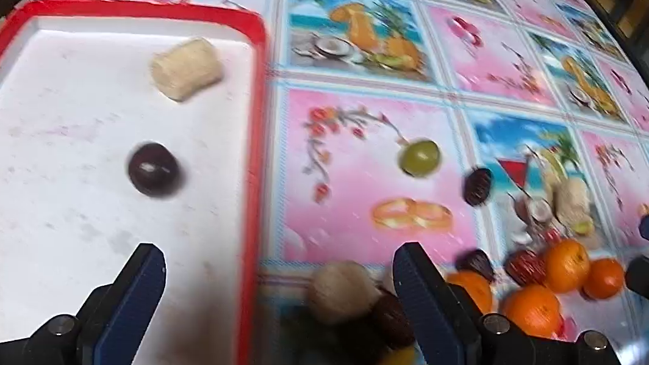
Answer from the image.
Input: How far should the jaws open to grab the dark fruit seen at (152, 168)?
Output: The real width of the dark fruit seen at (152, 168) is roughly 29 mm.
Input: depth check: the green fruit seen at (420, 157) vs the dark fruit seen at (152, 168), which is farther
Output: Comparing how far the green fruit seen at (420, 157) and the dark fruit seen at (152, 168) are from the camera, the farther is the green fruit.
